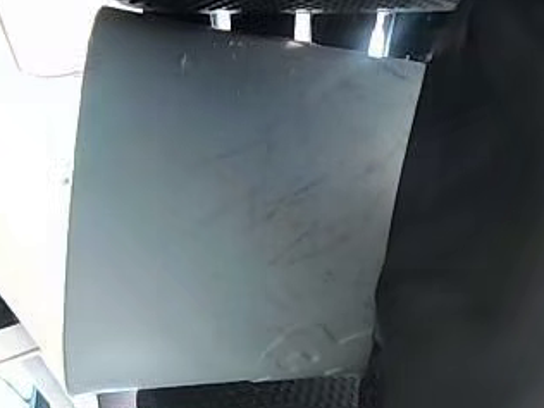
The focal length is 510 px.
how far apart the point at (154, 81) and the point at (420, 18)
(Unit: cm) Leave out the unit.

5

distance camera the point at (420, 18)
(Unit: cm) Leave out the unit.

9

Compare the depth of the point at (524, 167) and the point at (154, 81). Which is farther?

point at (154, 81)

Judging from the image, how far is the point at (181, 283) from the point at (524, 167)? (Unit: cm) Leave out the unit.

5

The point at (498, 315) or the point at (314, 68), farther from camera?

point at (314, 68)

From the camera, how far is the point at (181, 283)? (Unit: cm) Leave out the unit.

8

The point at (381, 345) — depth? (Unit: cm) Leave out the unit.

7

